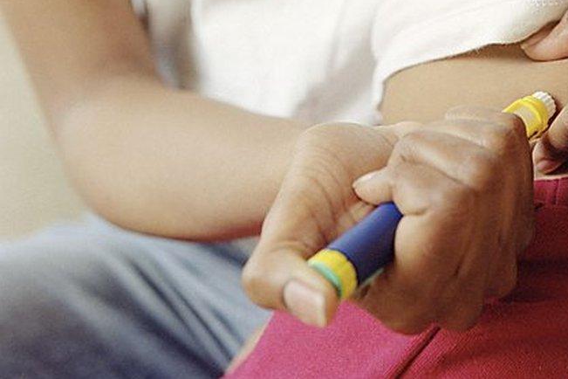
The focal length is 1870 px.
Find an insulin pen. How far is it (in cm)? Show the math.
Pixel: (385, 218)
Edges: (325, 278), (550, 96)
Size in the image = √((550 − 325)² + (278 − 96)²) = 289 px
Real size ≈ 13.5 cm
Distance from the camera = focal length × real size / size in the image = 1870 × 13.5 / 289 = 87.4 cm
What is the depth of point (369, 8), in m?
1.232
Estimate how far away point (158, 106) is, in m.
1.229
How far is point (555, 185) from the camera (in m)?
1.059
